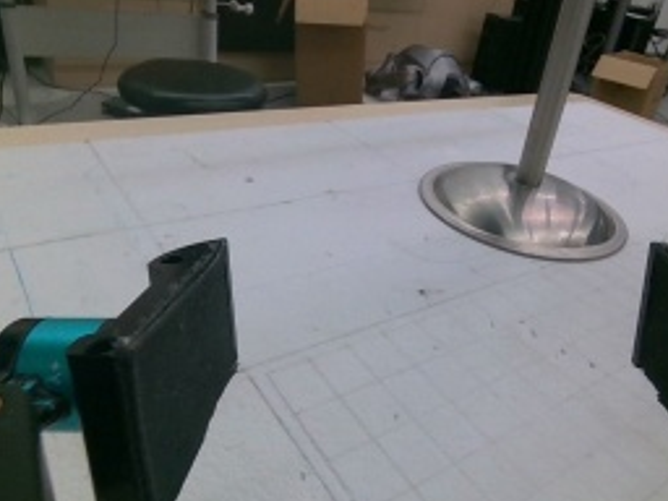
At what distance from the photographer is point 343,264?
312 mm

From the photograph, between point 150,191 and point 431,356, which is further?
point 150,191

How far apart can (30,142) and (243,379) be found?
27.6 centimetres

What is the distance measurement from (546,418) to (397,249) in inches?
5.38

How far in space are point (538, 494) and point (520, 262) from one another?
6.46 inches

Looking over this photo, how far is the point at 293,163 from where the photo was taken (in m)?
0.425

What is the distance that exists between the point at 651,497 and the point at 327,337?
143 millimetres

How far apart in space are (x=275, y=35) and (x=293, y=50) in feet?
0.386

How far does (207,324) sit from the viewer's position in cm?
8.8

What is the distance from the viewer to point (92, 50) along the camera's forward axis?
192.9 centimetres

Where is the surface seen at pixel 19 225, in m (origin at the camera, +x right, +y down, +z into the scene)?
(-0.167, -0.013, 0.315)

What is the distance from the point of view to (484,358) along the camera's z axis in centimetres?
25.6

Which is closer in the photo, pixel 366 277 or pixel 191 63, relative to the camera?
pixel 366 277

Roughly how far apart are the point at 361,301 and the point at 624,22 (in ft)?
12.489

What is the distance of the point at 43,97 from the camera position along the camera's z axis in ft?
6.320

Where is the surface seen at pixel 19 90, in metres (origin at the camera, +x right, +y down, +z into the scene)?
(-0.954, -0.490, 1.801)

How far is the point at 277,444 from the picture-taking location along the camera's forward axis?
0.206 meters

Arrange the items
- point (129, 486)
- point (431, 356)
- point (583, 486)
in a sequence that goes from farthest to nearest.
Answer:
point (431, 356)
point (583, 486)
point (129, 486)

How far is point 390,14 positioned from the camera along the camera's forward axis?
2.901 m

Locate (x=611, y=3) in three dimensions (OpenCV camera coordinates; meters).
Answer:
(1.672, -1.486, 3.256)

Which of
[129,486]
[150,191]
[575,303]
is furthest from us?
[150,191]

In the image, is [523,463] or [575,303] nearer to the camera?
[523,463]

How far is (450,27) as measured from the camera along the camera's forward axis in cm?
312.3
